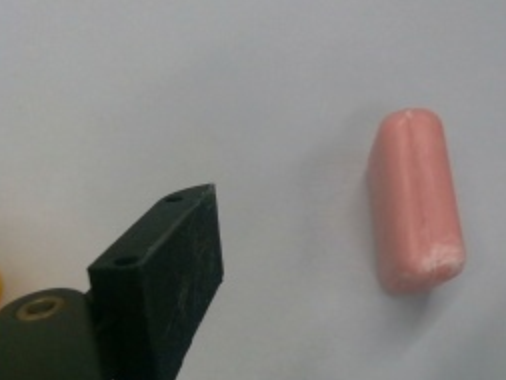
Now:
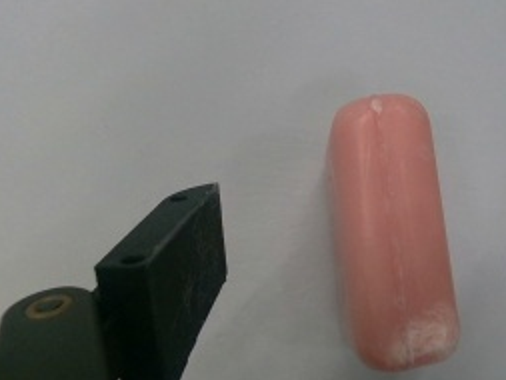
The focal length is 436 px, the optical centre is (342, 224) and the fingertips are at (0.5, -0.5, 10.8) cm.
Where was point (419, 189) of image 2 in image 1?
[436, 187]
